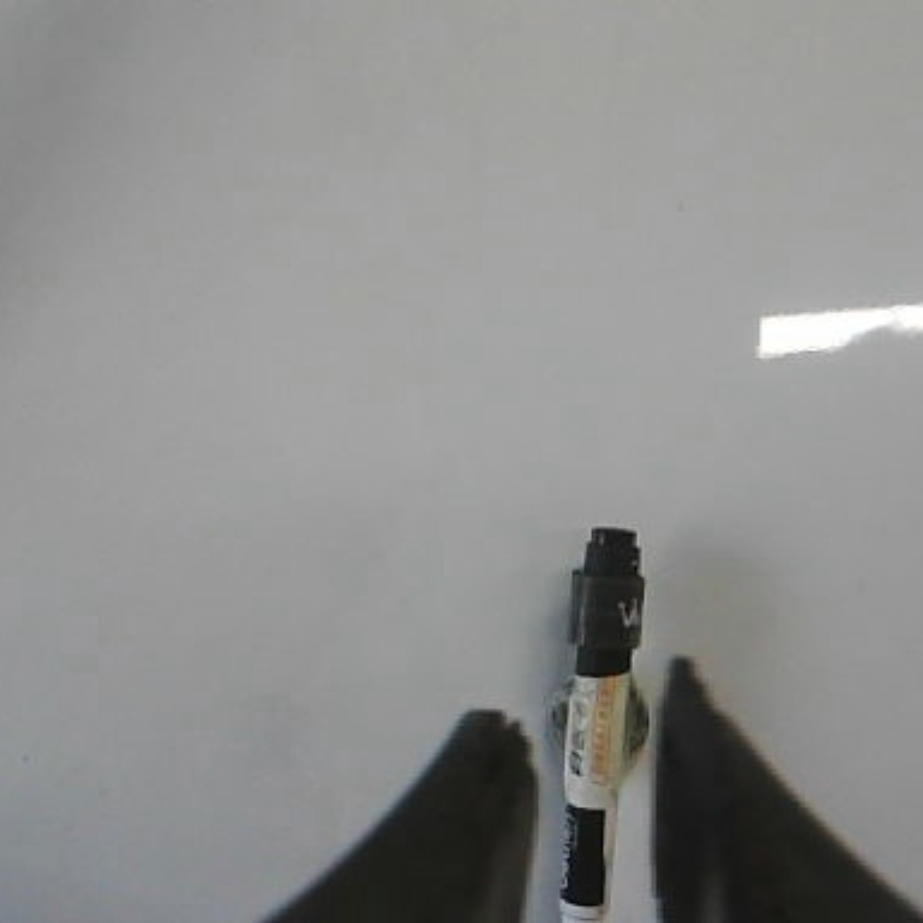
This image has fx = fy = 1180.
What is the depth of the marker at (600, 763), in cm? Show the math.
True size ≈ 1.8 cm
Edge pixels: (563, 761), (625, 765)
Apparent size = sqrt((625 - 563)^2 + (765 - 761)^2) = 62 px
Depth = focal length * true size / apparent size = 1180 * 1.8 / 62 = 34.3 cm
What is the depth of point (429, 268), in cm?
36.3
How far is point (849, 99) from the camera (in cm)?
35.0
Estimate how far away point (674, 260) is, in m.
0.357
